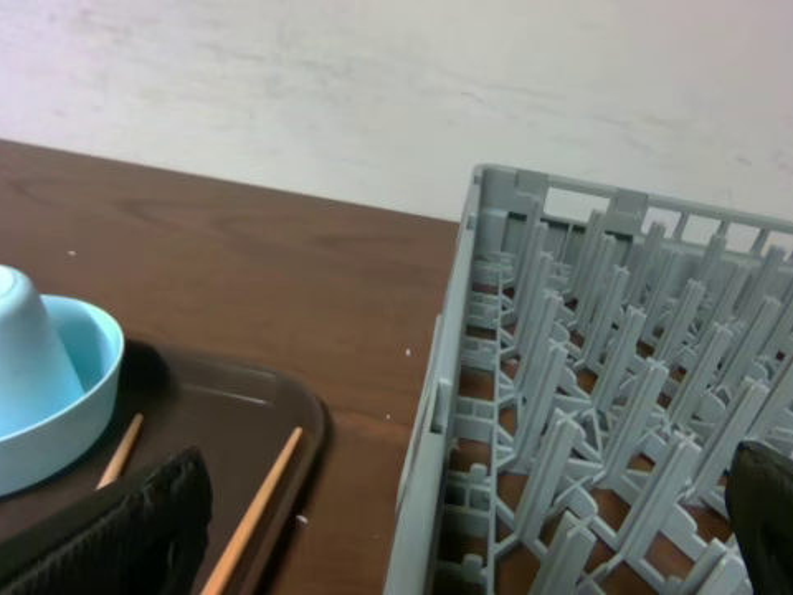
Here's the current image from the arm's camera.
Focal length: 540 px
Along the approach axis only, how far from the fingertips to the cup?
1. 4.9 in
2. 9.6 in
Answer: 1
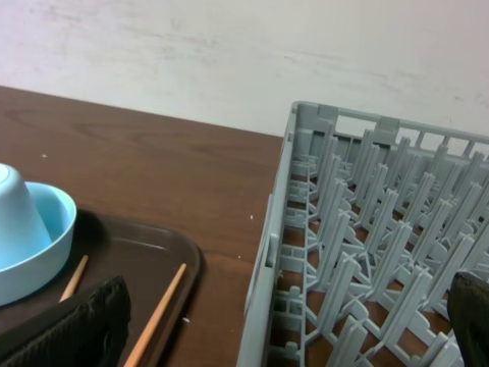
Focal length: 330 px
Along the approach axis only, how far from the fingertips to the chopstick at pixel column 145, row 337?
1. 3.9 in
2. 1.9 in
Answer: 1
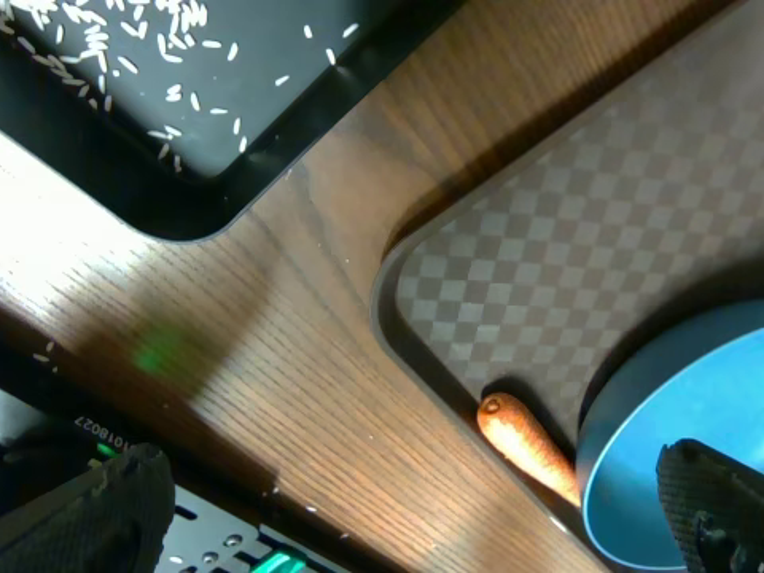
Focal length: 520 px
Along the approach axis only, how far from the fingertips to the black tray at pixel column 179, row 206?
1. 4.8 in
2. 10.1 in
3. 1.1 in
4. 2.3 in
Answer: 1
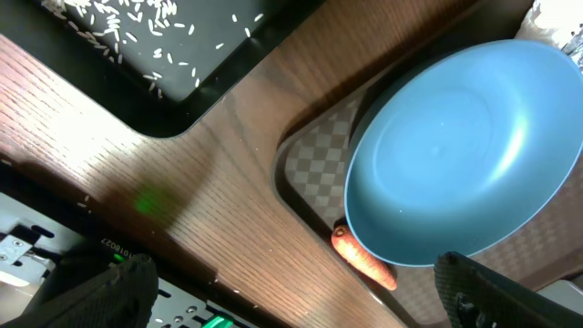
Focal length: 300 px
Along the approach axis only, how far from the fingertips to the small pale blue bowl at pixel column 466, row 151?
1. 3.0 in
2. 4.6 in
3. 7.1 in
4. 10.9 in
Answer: 3
